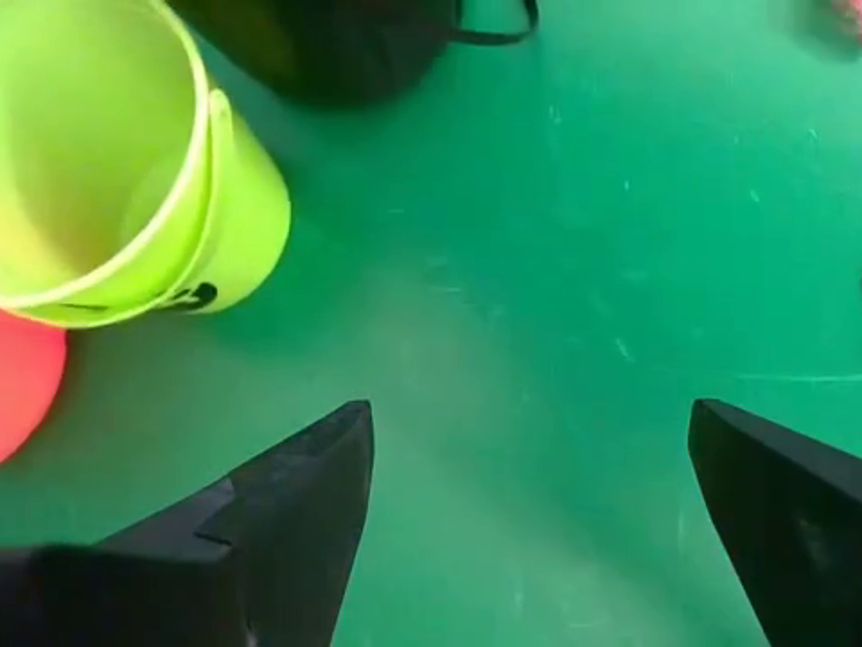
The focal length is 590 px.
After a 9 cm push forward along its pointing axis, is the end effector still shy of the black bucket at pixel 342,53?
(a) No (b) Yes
b

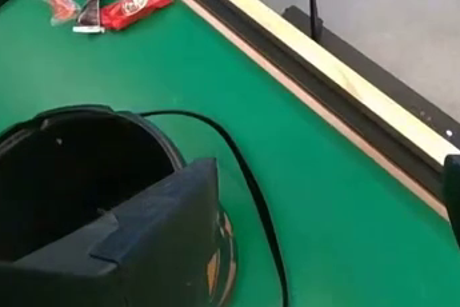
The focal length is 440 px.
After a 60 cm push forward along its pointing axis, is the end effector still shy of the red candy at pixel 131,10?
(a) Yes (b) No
b

